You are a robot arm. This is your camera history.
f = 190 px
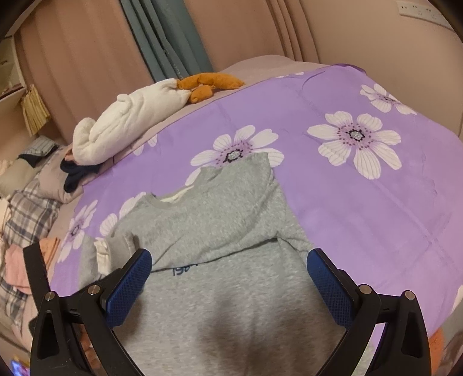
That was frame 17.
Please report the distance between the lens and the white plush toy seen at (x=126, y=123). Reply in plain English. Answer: The camera sees the white plush toy seen at (x=126, y=123) at a depth of 0.571 m.
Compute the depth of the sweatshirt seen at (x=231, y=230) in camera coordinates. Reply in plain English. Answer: Along the camera's viewing axis, the sweatshirt seen at (x=231, y=230) is 0.261 m out.
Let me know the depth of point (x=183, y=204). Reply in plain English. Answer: Along the camera's viewing axis, point (x=183, y=204) is 0.358 m out.
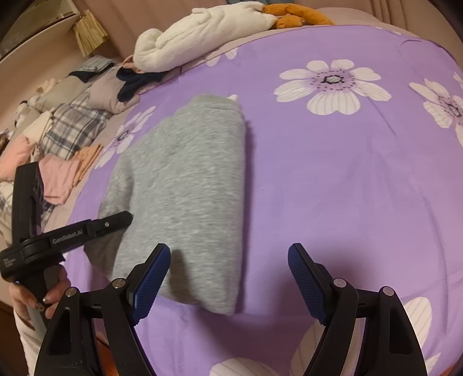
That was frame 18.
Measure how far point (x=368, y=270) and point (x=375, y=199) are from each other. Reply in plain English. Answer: Point (x=368, y=270) and point (x=375, y=199) sit about 0.068 m from each other.
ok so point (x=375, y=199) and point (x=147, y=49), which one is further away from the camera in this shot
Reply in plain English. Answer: Of point (x=375, y=199) and point (x=147, y=49), the one with the larger depth is point (x=147, y=49).
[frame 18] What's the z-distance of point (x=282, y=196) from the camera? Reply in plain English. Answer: The camera depth at point (x=282, y=196) is 0.178 m.
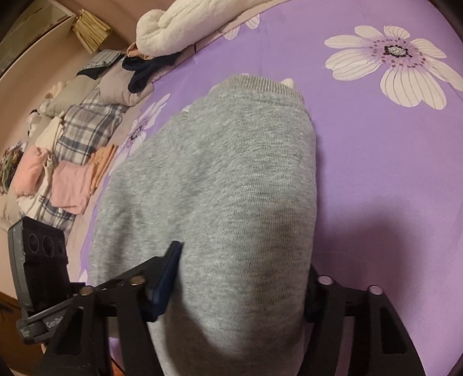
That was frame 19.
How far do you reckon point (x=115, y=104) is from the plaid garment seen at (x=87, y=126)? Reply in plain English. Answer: The Euclidean distance from point (x=115, y=104) to the plaid garment seen at (x=87, y=126) measures 0.193 m.
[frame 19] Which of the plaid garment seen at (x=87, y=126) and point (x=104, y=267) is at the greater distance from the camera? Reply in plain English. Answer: Of the plaid garment seen at (x=87, y=126) and point (x=104, y=267), the one with the larger depth is the plaid garment seen at (x=87, y=126).
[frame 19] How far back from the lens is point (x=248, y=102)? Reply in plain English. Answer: The distance from the camera to point (x=248, y=102) is 0.102 m.
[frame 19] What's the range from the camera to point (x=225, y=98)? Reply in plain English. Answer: The distance between the camera and point (x=225, y=98) comes out to 0.110 m.
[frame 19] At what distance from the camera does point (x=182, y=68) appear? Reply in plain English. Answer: Relative to the camera, point (x=182, y=68) sits at a depth of 0.506 m.
